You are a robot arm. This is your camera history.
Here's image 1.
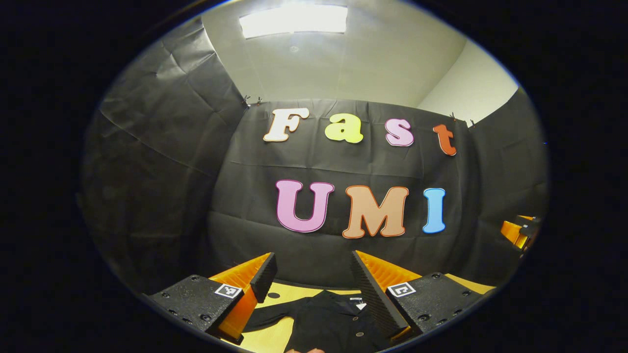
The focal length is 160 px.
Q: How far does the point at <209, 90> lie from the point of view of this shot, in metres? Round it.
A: 0.59m.
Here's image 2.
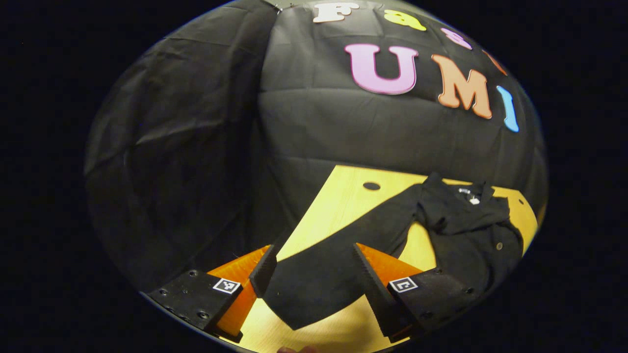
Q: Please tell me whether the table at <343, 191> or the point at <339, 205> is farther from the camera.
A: The table at <343, 191>.
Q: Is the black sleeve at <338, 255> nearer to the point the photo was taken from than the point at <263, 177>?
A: Yes.
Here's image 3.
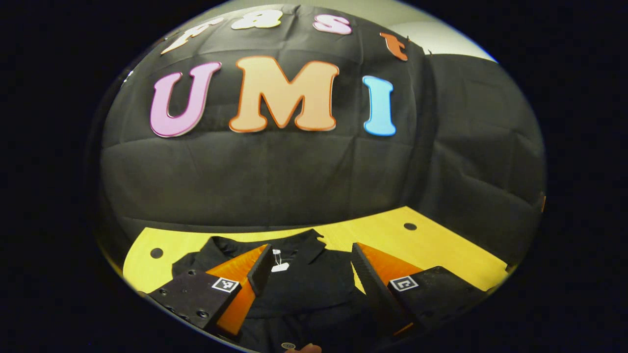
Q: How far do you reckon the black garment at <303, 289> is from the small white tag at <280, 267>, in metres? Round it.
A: 0.08m.
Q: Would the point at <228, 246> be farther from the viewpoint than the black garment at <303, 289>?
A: Yes.
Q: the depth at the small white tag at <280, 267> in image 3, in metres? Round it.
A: 0.30m.
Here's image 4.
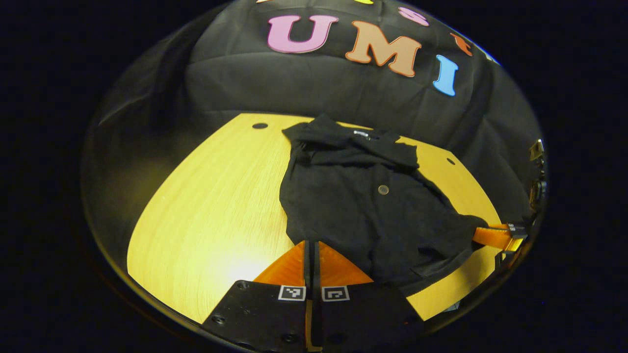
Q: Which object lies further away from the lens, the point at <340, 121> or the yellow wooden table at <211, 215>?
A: The point at <340, 121>.
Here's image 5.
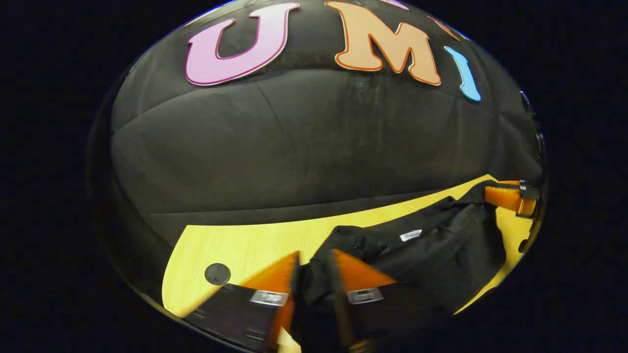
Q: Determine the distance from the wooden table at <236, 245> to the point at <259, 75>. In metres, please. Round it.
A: 0.38m.
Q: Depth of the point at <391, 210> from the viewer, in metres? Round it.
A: 0.32m.
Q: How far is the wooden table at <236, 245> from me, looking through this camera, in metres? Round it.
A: 0.24m.
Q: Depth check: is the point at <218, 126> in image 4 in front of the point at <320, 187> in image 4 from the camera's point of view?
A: No.
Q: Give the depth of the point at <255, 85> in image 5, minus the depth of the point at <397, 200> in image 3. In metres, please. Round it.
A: -0.43m.
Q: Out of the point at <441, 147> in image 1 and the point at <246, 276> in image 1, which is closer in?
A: The point at <246, 276> in image 1.
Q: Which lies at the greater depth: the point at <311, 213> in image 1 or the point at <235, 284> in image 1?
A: The point at <311, 213> in image 1.
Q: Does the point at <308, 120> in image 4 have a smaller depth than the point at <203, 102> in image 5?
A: No.
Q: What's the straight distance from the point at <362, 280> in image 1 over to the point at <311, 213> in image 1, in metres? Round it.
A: 0.66m.
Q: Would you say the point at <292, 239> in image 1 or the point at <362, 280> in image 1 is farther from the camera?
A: The point at <292, 239> in image 1.
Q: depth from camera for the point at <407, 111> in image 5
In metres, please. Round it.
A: 0.30m.
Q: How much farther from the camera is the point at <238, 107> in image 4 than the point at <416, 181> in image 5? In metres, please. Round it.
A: 0.21m.
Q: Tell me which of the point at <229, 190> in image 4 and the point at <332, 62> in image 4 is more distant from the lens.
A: The point at <332, 62> in image 4.
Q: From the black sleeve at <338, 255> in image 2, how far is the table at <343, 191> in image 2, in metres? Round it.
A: 0.23m.
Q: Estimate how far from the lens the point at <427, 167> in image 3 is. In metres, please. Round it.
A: 0.63m.
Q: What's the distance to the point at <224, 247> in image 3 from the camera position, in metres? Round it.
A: 0.32m.
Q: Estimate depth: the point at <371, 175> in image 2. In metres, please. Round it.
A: 0.51m.
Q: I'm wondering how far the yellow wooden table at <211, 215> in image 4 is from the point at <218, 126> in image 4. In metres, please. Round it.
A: 0.66m.
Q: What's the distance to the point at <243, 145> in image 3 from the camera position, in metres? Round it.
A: 0.43m.
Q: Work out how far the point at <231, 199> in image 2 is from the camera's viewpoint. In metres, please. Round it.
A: 0.52m.
